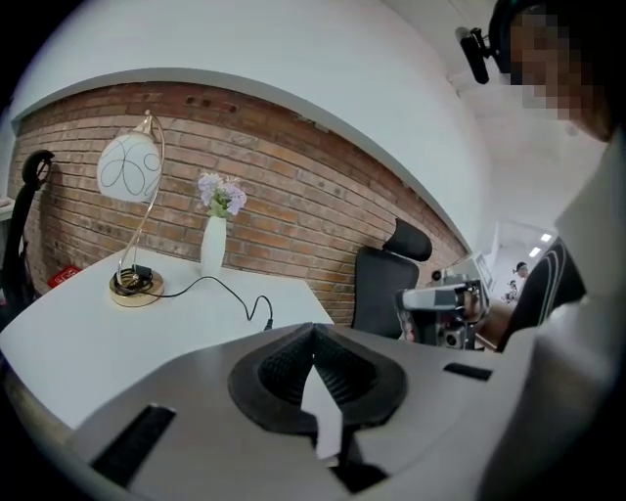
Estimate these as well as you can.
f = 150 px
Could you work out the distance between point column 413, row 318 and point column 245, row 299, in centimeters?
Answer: 42.4 centimeters
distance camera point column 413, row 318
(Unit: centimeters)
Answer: 16.1 centimeters
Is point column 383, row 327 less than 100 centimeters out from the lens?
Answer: yep
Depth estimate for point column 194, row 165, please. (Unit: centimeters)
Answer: 41.4 centimeters
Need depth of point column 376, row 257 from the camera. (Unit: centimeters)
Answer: 72.2 centimeters
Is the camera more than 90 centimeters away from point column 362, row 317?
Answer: nope
